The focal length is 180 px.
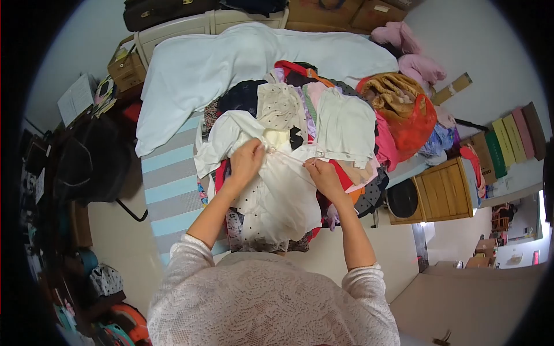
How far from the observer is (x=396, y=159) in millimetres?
786

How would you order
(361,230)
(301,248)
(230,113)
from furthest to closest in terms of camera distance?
1. (301,248)
2. (230,113)
3. (361,230)

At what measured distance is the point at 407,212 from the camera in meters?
1.067

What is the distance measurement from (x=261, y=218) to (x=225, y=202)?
247mm

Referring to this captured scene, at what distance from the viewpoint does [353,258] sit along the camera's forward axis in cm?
36.2

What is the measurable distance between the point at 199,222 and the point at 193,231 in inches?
1.02

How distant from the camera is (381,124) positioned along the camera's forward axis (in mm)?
698

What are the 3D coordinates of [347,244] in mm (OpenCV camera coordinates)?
(143, 147, 384)

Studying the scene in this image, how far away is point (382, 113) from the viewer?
2.381 feet

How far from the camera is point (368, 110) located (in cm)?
64.5

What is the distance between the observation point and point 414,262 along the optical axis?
1520 millimetres

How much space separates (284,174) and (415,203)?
3.788 ft

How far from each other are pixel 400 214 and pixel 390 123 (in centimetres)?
70.0

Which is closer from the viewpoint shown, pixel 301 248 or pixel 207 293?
pixel 207 293

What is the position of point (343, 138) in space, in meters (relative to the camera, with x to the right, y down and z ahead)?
(0.221, -0.169, 0.655)

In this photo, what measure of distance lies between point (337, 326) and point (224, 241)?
2.039ft

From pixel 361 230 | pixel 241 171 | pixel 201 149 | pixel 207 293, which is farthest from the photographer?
pixel 201 149

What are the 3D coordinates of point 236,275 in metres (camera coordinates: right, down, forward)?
(-0.087, 0.162, 0.270)

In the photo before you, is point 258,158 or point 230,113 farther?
point 230,113

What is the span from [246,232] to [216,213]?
1.073ft

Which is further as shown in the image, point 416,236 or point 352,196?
point 416,236

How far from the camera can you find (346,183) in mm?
707

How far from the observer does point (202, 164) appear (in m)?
0.688
